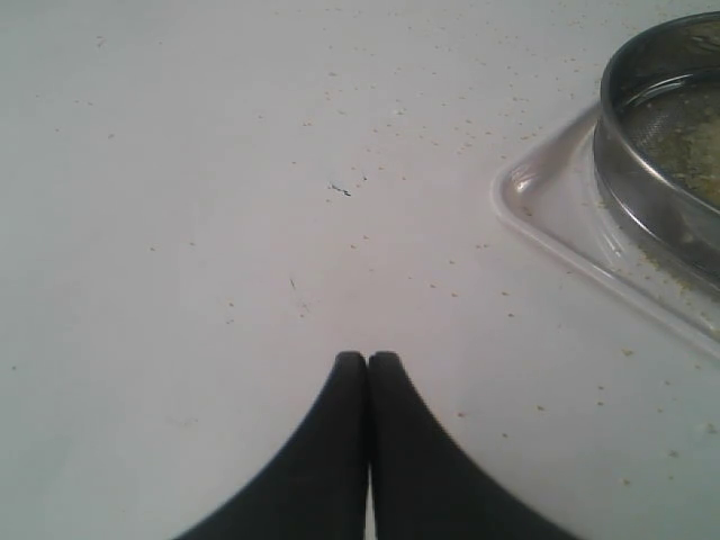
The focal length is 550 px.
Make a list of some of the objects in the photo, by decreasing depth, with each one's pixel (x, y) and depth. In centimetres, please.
- round metal sieve: [657, 144]; 32.1 cm
- clear plastic tray: [551, 196]; 30.7 cm

